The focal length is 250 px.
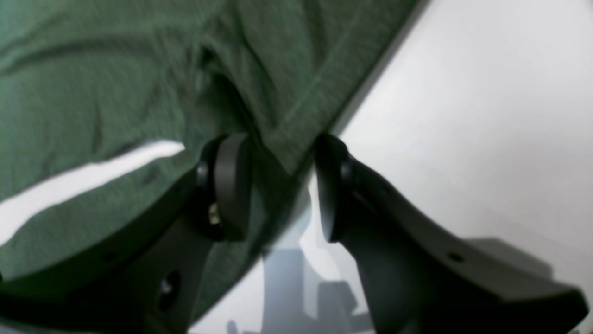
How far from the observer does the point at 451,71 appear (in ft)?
0.30

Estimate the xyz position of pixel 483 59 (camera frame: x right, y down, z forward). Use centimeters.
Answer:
(6.5, -3.7, 8.7)

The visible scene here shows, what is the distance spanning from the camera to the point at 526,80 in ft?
0.27

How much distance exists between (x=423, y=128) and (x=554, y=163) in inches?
1.58

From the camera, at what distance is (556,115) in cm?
7.9

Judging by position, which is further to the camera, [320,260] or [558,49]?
[320,260]

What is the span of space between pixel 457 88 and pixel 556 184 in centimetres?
4.3

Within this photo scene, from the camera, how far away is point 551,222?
0.08 m

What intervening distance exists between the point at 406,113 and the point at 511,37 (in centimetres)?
4.0

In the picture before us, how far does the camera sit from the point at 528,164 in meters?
0.08

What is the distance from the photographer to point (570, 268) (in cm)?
7.8

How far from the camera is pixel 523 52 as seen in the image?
0.08 meters

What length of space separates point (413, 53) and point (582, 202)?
7.2cm

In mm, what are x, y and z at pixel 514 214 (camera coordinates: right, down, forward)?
(73, 16, 84)

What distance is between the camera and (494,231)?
0.09 meters

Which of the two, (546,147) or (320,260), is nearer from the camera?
(546,147)

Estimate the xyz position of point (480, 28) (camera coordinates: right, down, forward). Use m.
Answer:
(0.064, -0.048, 0.087)

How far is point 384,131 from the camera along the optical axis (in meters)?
0.10

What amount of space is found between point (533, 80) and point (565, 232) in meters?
0.05
